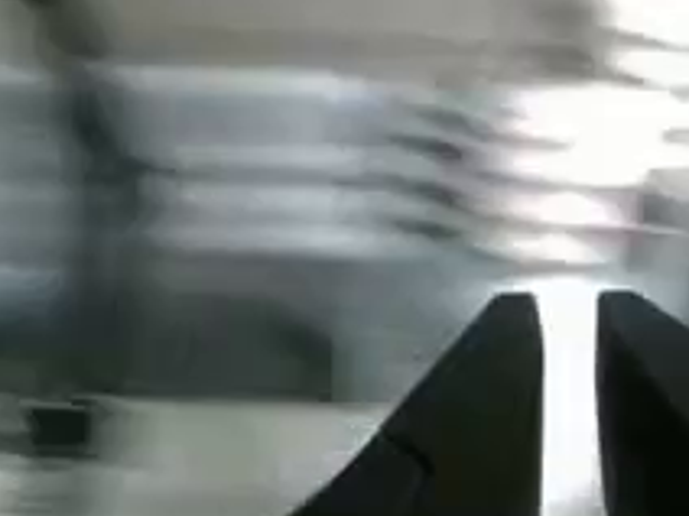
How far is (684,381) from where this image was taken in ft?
0.269

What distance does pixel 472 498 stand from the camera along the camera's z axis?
0.065 meters

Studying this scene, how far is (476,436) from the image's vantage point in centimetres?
7.3

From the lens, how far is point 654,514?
0.289ft
